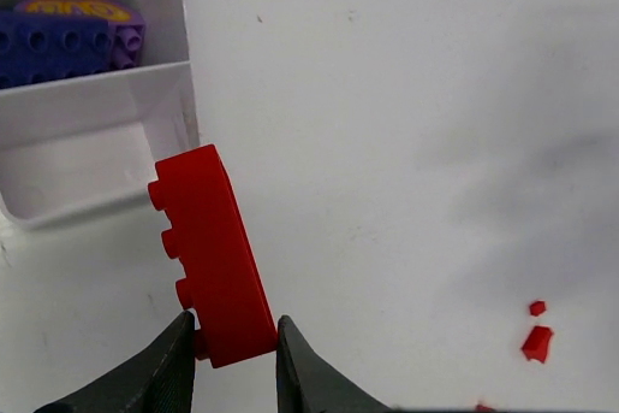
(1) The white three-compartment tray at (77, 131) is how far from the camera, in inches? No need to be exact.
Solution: 10 in.
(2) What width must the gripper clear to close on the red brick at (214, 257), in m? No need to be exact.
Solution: 0.02 m.
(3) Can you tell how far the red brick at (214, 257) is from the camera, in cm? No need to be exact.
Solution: 14 cm.
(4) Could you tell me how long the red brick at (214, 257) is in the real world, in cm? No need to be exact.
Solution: 6 cm.
